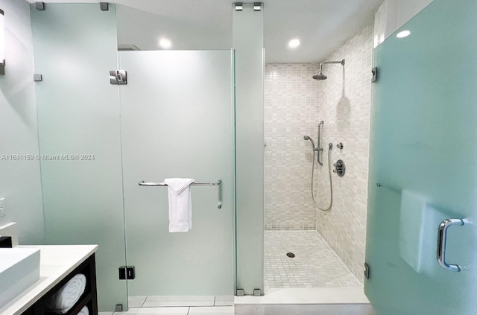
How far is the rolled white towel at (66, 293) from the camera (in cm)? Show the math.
Opposite edges: (47, 310), (85, 276)
Actual span ≈ 26.1 cm
Apparent span = sqrt((85 - 47)^2 + (310 - 276)^2) = 51 px
Focal length ≈ 210 px
Distance from the camera = focal length * actual span / apparent span = 210 * 26.1 / 51 = 107.5 cm
